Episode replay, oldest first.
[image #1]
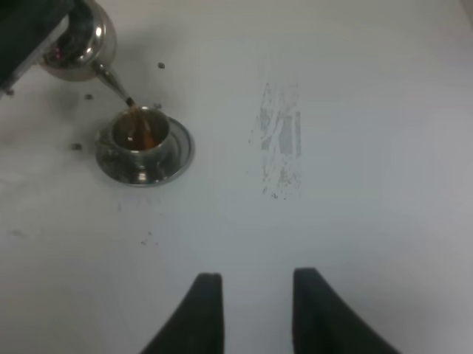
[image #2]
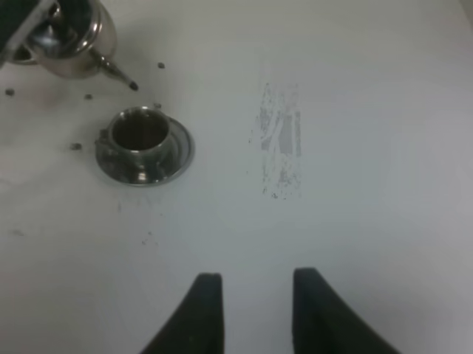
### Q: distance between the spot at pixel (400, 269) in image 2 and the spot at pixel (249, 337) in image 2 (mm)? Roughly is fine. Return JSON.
{"estimate_mm": 150}

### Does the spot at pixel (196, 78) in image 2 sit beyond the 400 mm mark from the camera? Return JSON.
{"estimate": true}

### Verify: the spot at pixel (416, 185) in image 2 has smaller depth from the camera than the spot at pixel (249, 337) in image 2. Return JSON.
{"estimate": false}

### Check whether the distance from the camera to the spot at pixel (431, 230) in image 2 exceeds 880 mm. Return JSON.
{"estimate": false}

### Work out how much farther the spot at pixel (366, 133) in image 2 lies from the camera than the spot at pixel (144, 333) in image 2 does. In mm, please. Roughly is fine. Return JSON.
{"estimate_mm": 143}

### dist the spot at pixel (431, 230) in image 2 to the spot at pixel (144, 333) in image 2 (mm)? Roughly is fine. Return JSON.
{"estimate_mm": 277}

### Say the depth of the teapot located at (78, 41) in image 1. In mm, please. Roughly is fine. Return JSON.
{"estimate_mm": 338}

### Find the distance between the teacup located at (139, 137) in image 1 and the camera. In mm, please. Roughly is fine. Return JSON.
{"estimate_mm": 435}

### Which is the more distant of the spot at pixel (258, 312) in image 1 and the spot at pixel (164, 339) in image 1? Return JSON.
{"estimate": "spot at pixel (258, 312) in image 1"}

